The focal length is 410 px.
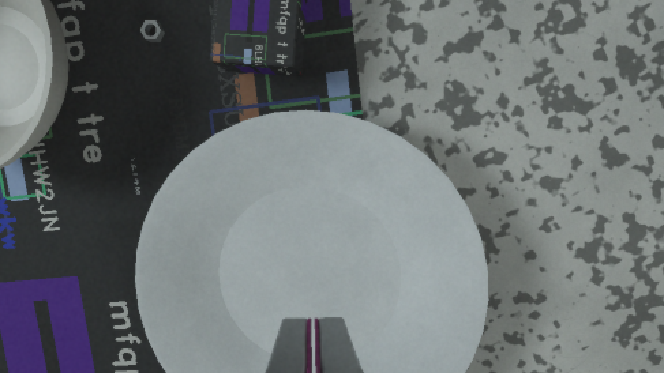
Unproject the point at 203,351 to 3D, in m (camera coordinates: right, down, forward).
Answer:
(-0.068, 0.088, 0.211)

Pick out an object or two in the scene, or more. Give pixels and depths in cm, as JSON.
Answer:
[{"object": "plate", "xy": [311, 255], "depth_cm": 21.2}, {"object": "nut", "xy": [147, 27], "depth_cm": 20.5}, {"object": "box", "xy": [261, 7], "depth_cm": 17.6}]

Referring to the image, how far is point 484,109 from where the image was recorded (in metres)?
0.205

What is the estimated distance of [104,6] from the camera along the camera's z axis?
20.7cm

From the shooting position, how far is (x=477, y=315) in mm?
192

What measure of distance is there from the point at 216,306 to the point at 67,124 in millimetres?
129

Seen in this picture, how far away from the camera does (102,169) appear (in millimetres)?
217

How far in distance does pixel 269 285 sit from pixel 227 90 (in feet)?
0.345

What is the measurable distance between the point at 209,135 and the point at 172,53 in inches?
1.83

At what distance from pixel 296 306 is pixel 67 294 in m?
0.135

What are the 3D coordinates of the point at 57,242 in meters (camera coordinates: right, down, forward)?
(-0.157, 0.032, 0.223)

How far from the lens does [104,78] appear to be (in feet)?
0.694

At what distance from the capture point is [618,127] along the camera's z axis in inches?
8.00

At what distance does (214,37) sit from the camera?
0.586ft

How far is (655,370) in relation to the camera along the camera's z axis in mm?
215
